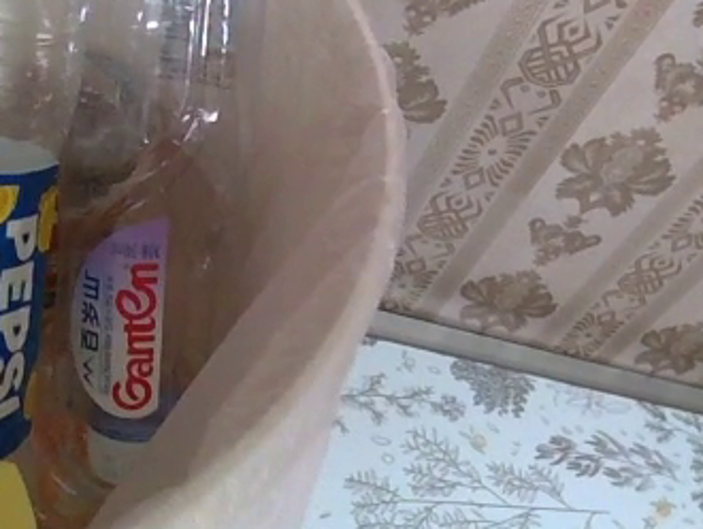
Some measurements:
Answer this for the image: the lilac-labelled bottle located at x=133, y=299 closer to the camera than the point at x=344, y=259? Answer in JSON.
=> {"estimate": false}
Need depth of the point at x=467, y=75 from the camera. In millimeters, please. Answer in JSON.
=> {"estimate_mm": 410}
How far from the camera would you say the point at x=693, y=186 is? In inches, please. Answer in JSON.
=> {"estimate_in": 18.1}
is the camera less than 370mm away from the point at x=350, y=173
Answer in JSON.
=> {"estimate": true}
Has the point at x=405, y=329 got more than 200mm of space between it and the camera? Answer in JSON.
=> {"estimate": true}
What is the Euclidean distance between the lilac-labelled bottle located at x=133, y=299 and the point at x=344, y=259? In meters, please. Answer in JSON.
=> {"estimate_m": 0.085}
